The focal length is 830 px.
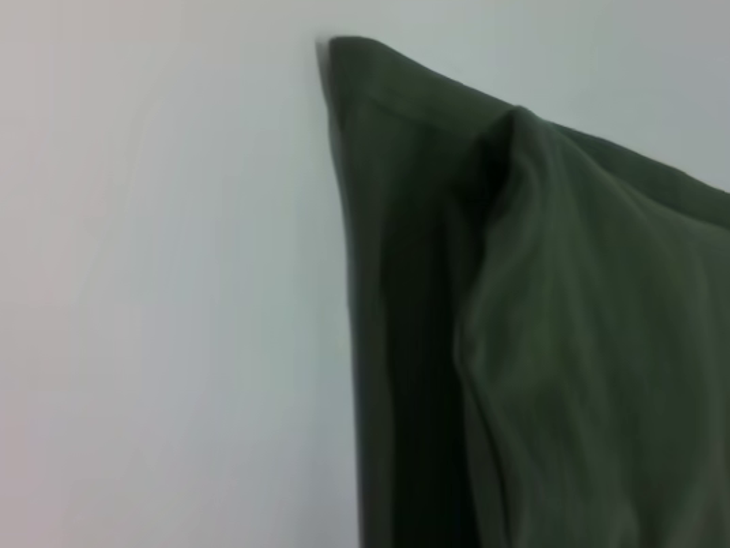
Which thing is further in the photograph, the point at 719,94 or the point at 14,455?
the point at 719,94

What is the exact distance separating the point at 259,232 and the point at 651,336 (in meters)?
0.16

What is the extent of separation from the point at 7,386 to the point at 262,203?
0.08 m

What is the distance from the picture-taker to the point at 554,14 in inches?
13.79

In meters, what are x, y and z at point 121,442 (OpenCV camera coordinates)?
(-0.053, 0.037, 0.182)

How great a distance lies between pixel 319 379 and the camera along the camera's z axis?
22.1 centimetres

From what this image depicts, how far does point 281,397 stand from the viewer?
0.21 metres

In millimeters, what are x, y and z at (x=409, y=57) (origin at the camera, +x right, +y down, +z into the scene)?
(15, -72, 280)

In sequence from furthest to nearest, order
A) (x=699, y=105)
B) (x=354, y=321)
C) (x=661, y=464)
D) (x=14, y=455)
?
(x=699, y=105) > (x=661, y=464) > (x=354, y=321) > (x=14, y=455)

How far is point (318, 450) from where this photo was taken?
0.21m

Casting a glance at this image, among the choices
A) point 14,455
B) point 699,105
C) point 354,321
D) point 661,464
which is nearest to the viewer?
point 14,455

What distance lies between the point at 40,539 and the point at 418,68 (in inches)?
7.31

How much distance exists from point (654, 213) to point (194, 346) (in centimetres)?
21.6

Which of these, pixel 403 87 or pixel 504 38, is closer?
pixel 403 87

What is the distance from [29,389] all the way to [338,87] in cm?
13.1

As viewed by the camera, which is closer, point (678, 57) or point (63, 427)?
point (63, 427)

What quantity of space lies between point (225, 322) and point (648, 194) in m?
0.22

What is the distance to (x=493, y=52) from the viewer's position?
1.032ft

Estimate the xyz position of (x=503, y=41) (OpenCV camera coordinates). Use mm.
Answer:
(53, -89, 321)

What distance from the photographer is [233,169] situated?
22.4 centimetres

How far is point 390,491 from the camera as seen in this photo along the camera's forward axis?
22.3cm

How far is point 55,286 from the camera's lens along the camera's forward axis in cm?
18.4

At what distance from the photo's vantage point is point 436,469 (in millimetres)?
235
